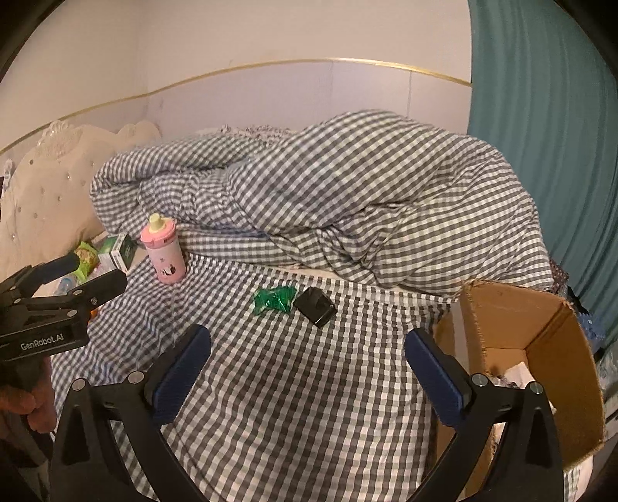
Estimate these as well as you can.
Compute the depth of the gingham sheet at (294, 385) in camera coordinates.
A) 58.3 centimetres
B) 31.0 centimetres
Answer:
B)
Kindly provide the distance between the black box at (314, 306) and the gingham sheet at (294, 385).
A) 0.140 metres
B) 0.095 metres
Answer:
A)
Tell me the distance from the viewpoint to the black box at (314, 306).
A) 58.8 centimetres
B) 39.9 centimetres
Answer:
B)
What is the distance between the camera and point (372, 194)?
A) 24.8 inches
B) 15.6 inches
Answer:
B)
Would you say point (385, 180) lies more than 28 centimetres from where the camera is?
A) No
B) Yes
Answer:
B)
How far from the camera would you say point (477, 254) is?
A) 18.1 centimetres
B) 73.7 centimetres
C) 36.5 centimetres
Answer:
C)
